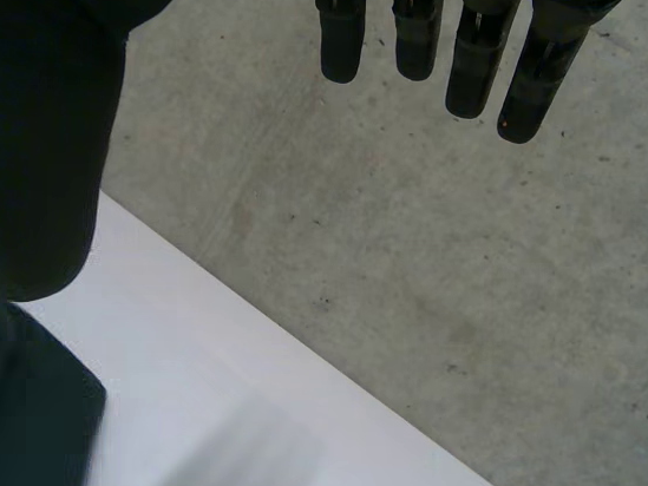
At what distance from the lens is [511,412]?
2.135 ft

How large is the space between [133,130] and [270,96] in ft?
0.804

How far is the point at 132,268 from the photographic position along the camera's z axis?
635 mm

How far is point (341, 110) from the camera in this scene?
26.04 inches

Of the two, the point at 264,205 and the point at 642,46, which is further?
the point at 264,205

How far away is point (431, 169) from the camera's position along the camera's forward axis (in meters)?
0.637

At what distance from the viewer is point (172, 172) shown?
0.748 meters

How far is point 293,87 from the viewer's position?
0.676 meters

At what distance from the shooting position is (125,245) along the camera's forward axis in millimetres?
670

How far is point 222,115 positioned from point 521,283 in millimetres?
498

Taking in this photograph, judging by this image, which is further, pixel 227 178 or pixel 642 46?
pixel 227 178

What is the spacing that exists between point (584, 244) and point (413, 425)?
0.352 m

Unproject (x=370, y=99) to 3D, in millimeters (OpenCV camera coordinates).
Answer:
(64, -200, 648)

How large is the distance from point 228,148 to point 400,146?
264 millimetres

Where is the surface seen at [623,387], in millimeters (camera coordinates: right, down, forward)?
(395, 191, 607)

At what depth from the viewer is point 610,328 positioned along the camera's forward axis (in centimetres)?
60.2

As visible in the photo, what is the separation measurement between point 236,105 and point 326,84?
5.63 inches

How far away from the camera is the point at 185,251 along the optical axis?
757 mm

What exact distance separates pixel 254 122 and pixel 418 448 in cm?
53.5

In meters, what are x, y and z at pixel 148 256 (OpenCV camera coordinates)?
(-0.257, 0.020, 0.679)
